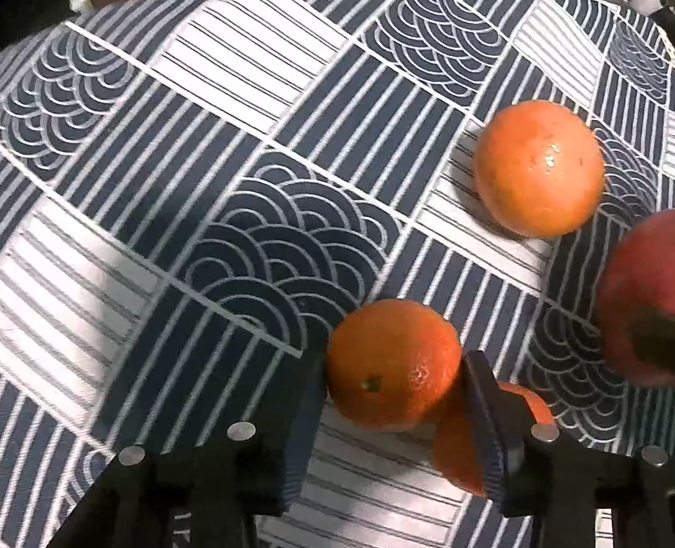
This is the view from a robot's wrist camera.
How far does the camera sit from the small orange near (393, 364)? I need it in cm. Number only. 10.3
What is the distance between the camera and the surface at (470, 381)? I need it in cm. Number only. 9.9
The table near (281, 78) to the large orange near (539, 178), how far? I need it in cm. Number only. 12.5
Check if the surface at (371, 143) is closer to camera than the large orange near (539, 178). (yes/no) No
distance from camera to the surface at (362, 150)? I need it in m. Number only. 0.167
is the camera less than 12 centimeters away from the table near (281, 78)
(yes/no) No
